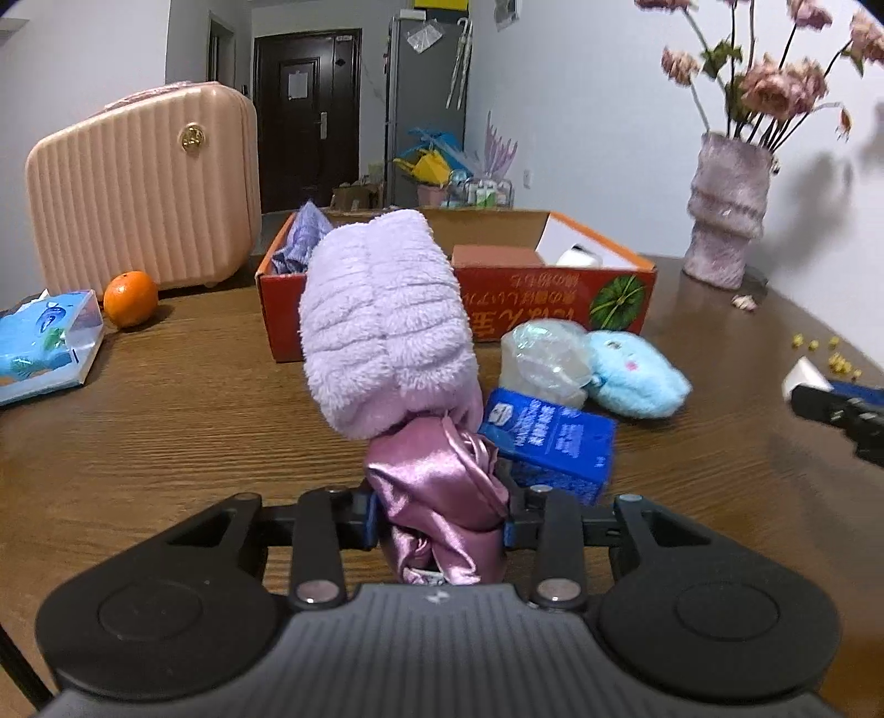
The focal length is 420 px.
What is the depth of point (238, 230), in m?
0.396
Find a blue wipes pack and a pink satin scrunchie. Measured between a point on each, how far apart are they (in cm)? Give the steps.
Blue wipes pack: at (559, 447), depth ≈ 19.8 cm
Pink satin scrunchie: at (431, 472), depth ≈ 11.4 cm
Offset in the image plane ≈ 6.3 cm
Depth offset = 19.8 - 11.4 = 8.4 cm
Distance = √(offset in the image plane² + depth offset²) = √(6.3² + 8.4²) = 10.5 cm
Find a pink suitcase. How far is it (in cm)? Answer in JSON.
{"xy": [152, 185], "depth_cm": 32.7}
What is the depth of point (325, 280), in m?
0.134
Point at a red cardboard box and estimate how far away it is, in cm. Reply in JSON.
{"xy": [609, 295], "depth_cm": 32.3}
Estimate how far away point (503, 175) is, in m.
2.000
